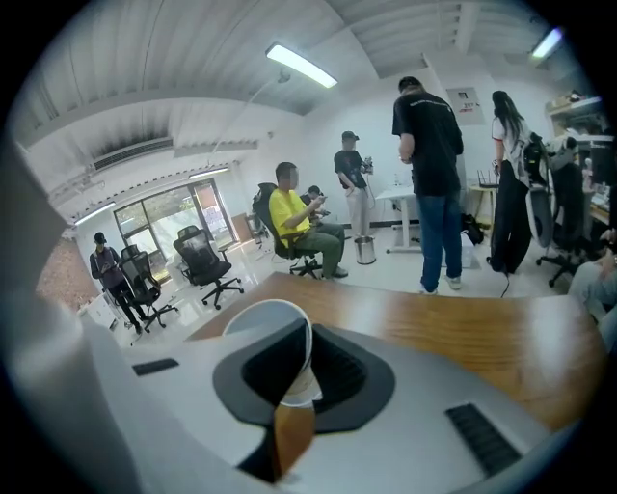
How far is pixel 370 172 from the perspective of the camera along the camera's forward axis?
1.81m

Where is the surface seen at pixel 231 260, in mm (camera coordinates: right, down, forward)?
(-1933, 373, 3447)

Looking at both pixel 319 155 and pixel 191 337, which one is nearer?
pixel 191 337

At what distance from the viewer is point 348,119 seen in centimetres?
215.0

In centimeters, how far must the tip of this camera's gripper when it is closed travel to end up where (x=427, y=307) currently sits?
30.4

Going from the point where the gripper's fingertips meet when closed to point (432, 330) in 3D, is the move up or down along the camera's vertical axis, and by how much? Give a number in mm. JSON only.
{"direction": "down", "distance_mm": 103}

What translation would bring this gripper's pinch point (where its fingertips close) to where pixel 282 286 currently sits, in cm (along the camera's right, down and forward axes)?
(-8.0, 8.9, 38.7)

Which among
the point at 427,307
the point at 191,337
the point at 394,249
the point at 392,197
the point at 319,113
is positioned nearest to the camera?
the point at 427,307

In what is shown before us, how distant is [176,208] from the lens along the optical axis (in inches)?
141.53

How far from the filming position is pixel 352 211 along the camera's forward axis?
2135mm

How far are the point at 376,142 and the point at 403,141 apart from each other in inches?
77.79

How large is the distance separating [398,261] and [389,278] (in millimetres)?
333

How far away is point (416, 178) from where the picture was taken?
0.74m

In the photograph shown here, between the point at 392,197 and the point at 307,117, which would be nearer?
the point at 392,197

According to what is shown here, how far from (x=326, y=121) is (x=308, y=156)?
84.6 cm

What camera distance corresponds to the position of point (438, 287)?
1.04 meters

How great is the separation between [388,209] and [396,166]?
79.0 centimetres

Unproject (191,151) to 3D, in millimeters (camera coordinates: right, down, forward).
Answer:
(-2639, -2121, 2427)

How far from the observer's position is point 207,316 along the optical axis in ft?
5.05

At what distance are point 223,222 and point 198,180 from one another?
1683 mm

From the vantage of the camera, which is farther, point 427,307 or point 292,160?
point 292,160

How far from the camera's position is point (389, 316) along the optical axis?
0.856 feet

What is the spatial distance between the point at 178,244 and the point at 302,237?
1704 millimetres

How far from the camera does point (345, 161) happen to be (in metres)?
1.85

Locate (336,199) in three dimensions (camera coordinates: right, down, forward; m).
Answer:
(0.625, -0.989, 2.998)

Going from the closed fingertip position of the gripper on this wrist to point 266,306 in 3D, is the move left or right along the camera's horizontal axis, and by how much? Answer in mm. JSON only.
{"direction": "left", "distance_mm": 29}

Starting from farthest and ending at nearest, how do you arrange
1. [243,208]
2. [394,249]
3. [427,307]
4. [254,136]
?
[243,208] > [254,136] > [394,249] > [427,307]
